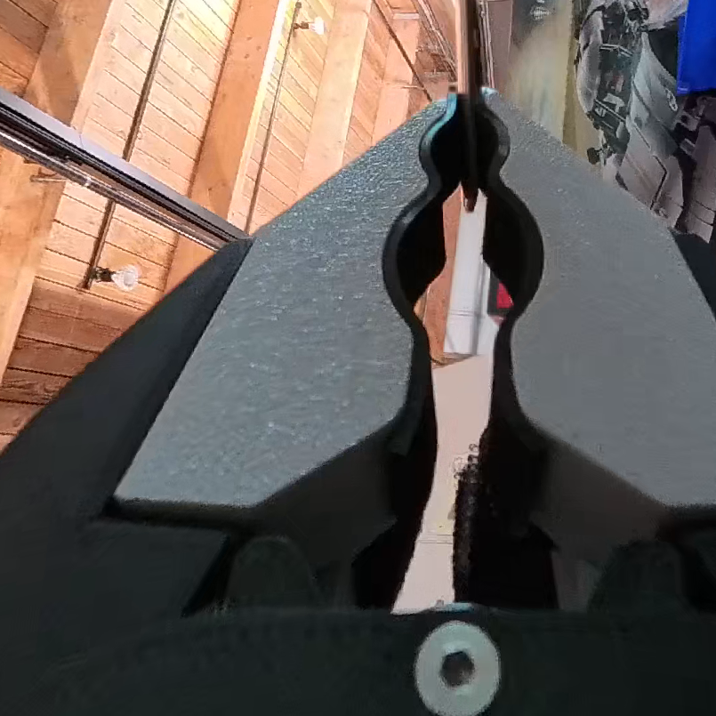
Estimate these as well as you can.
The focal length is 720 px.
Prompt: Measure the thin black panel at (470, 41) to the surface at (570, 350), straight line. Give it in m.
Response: 0.069

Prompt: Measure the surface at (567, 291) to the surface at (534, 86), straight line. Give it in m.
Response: 0.607

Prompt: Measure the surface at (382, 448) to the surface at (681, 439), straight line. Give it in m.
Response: 0.029

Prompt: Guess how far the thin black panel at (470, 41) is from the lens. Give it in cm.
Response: 11.9

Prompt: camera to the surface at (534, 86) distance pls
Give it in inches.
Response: 24.4

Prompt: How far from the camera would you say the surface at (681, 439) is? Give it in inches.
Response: 2.7

